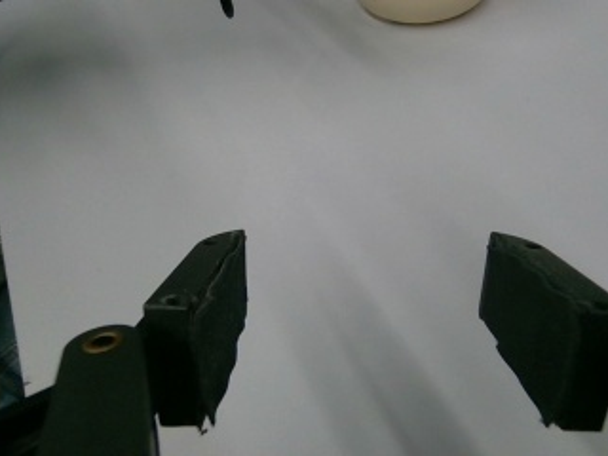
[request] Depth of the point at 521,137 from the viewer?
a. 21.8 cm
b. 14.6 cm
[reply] a. 21.8 cm
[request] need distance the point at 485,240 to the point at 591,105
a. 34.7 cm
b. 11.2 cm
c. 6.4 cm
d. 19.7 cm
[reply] b. 11.2 cm
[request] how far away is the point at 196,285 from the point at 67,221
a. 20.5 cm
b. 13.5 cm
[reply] a. 20.5 cm
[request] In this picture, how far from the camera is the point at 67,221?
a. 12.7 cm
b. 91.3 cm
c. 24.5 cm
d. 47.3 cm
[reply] c. 24.5 cm
